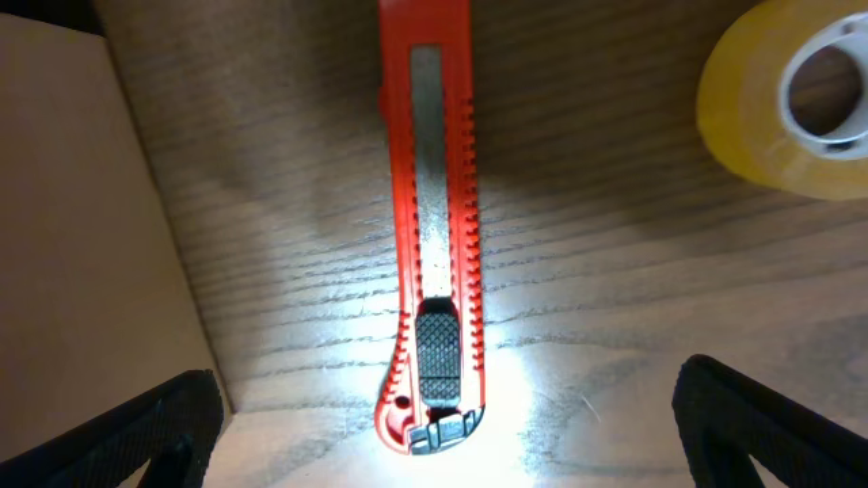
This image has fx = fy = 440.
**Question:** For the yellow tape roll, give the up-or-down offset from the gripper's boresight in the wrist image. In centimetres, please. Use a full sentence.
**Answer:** Looking through the wrist camera, the vertical separation between the gripper's forward line and the yellow tape roll is 4.4 cm up.

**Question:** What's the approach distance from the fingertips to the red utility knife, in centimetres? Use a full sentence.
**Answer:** Along where the gripper points, the separation between its tips and the red utility knife is 3.8 cm.

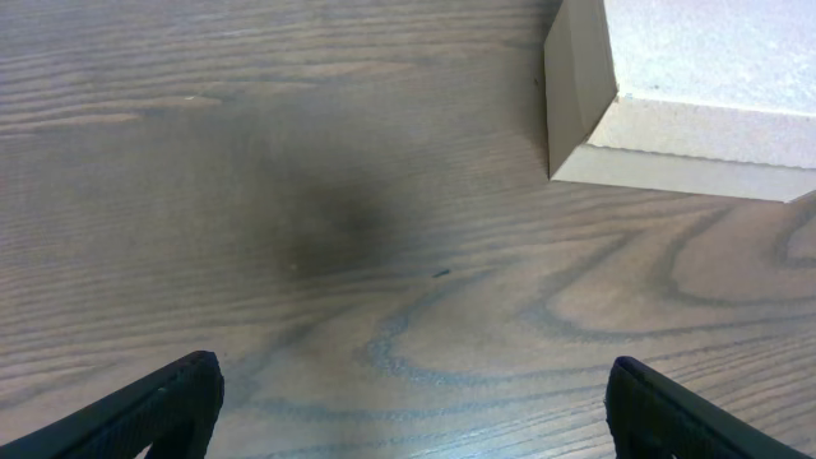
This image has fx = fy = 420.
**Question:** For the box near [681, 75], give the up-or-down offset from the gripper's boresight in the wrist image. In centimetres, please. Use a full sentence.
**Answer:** Looking through the wrist camera, the vertical separation between the gripper's forward line and the box is 5.0 cm up.

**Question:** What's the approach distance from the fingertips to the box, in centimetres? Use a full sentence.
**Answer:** Along where the gripper points, the separation between its tips and the box is 16.4 cm.

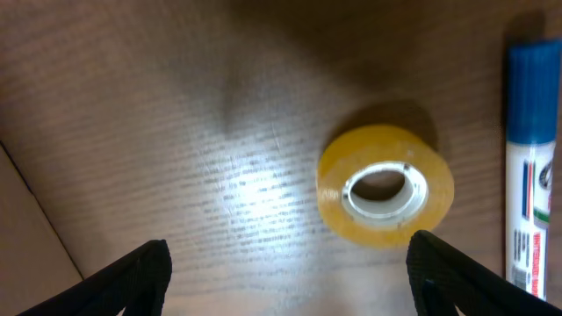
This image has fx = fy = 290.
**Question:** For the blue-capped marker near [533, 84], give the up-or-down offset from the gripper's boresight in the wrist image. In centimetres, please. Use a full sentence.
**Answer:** Looking through the wrist camera, the vertical separation between the gripper's forward line and the blue-capped marker is 5.2 cm up.

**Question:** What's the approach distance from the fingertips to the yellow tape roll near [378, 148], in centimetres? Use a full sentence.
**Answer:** Along where the gripper points, the separation between its tips and the yellow tape roll is 3.3 cm.

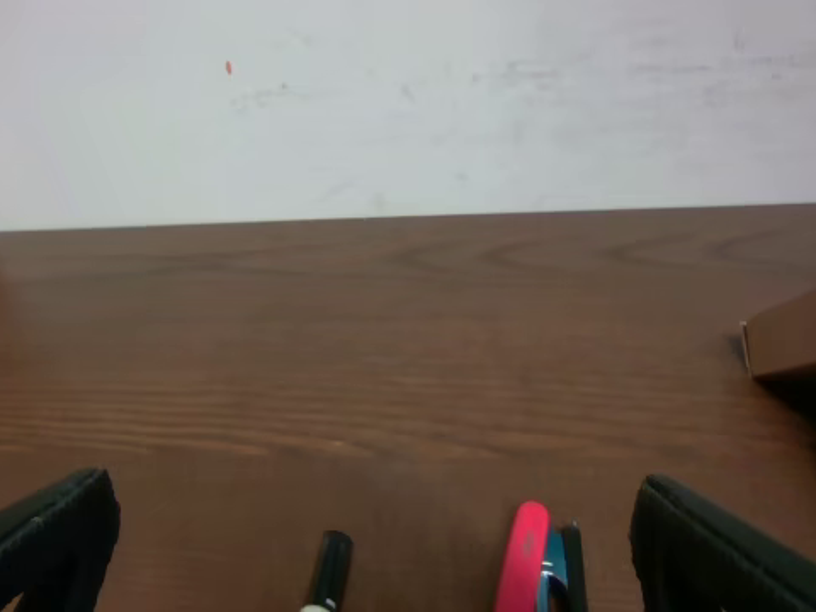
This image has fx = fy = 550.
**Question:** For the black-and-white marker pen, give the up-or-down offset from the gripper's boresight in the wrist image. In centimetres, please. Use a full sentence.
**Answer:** Looking through the wrist camera, the vertical separation between the gripper's forward line and the black-and-white marker pen is 14.4 cm down.

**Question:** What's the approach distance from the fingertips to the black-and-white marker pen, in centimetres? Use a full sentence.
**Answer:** Along where the gripper points, the separation between its tips and the black-and-white marker pen is 10.9 cm.

